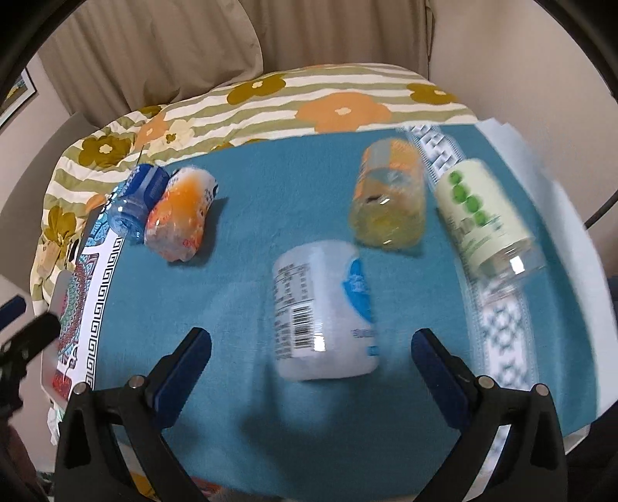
closer to camera: the spot at pixel (x=366, y=232) or the blue label @ (x=358, y=291)?
=> Going with the blue label @ (x=358, y=291).
From where this photo was taken, how far away is the spot at pixel (x=129, y=167)? A rough figure will do.
=> The depth is 28 in.
Where along the depth axis is the spot at pixel (x=477, y=95), counting from the camera? A rough figure will do.
=> I'd estimate 24 in.
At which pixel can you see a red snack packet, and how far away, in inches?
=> This image doesn't seem to have a red snack packet in it.
